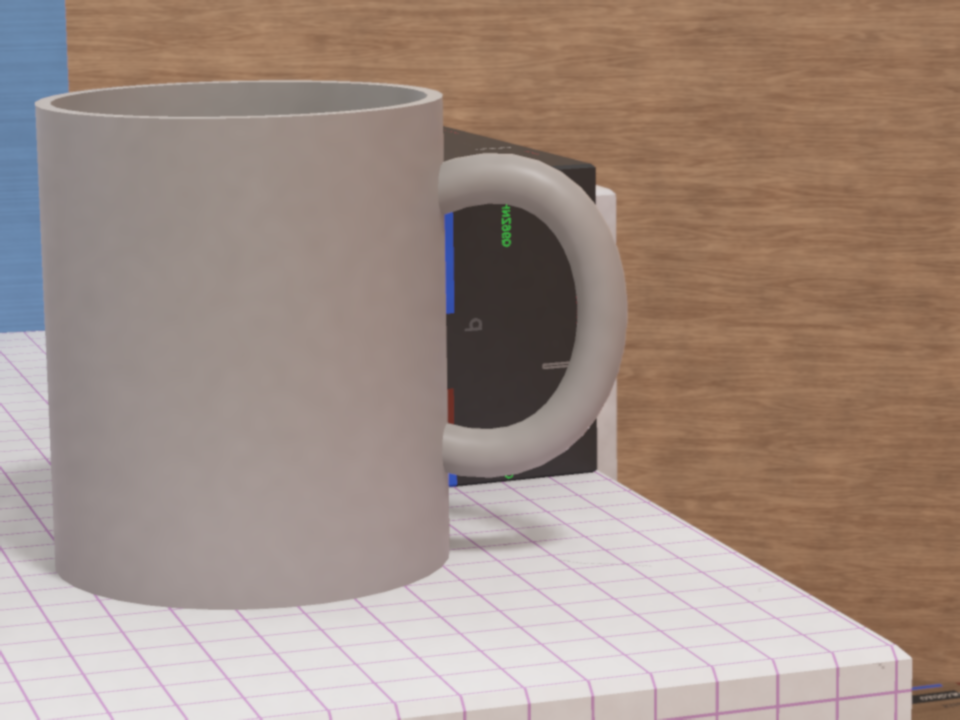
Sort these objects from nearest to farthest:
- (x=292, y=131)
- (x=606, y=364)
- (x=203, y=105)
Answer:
1. (x=292, y=131)
2. (x=606, y=364)
3. (x=203, y=105)

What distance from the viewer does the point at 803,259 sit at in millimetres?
3377

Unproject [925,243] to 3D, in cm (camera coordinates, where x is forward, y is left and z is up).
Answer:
(334.1, -54.5, 14.2)

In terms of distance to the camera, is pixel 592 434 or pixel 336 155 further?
pixel 592 434

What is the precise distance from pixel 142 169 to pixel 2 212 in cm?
31.9

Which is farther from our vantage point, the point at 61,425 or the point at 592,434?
the point at 592,434

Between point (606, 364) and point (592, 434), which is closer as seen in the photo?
point (606, 364)

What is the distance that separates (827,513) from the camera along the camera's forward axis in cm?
343.0

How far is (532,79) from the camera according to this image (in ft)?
11.18

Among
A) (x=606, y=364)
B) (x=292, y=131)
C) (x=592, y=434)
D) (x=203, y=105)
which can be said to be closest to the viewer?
(x=292, y=131)

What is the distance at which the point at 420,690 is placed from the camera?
1.550ft

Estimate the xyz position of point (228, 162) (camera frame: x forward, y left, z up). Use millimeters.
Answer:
(508, 47, 37)

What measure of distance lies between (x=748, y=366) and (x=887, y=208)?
0.26m

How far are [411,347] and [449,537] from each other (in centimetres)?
5.1

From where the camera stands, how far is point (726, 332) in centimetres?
341.5

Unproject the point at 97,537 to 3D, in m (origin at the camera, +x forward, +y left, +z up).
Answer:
(0.532, 0.075, -0.035)

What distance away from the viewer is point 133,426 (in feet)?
1.71

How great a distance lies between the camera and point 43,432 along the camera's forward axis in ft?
2.25

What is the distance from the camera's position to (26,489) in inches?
24.58

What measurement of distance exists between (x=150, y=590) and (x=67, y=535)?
0.084 ft

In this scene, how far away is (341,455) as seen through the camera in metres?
0.52

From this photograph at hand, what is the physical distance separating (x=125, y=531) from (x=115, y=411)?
2.4cm

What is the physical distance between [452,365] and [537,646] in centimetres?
12.9
